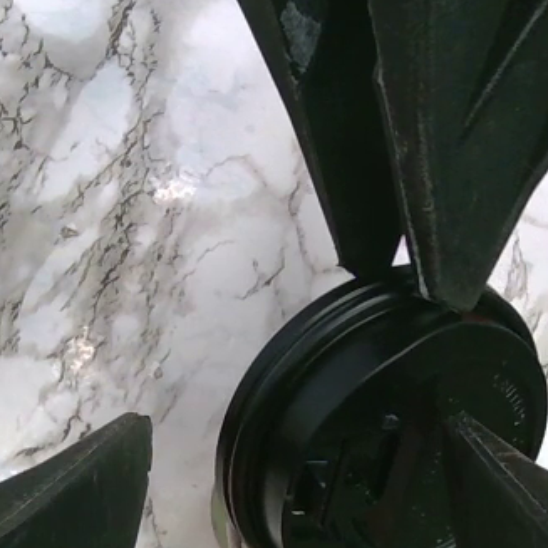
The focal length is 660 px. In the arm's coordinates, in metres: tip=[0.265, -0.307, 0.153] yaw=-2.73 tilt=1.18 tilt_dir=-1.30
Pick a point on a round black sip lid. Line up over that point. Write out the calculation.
Round black sip lid: pixel (330, 475)
Going straight down, the gripper lands at: (294, 432)
Error right in the image: about 0.006 m
Error up in the image: about -0.010 m
Image right, in the arm's axes = (cos(yaw), sin(yaw)) = (cos(-2.73), sin(-2.73)) = (-0.916, -0.400)
Image up, in the arm's axes = (-sin(yaw), cos(yaw)) = (0.400, -0.916)
Move = error right * image right + error up * image up = 0.006 * (-0.916, -0.400) + (-0.010) * (0.400, -0.916) = (-0.009, 0.007) m
New position = tip + move = (0.265, -0.307) + (-0.009, 0.007) = (0.256, -0.300) m
Distance to move = sqrt((-0.009)^2 + 0.007^2) = 0.011 m
Lined up to begin with (within 0.02 m)? 0.011 < 0.02, so yes
